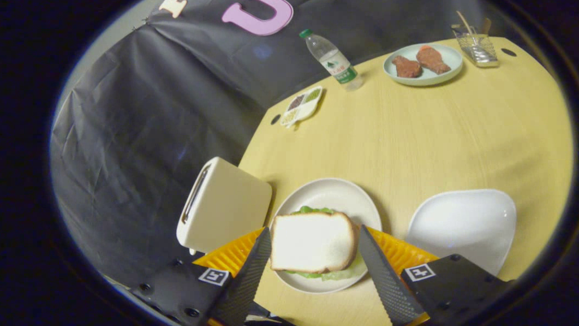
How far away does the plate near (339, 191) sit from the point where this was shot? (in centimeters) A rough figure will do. Roughly 27 cm
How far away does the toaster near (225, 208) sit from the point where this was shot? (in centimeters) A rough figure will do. Roughly 32 cm
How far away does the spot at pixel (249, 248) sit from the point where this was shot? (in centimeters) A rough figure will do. Roughly 11 cm
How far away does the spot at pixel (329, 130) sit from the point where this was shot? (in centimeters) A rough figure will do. Roughly 40 cm
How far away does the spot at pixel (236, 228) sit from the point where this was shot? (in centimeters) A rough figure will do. Roughly 32 cm
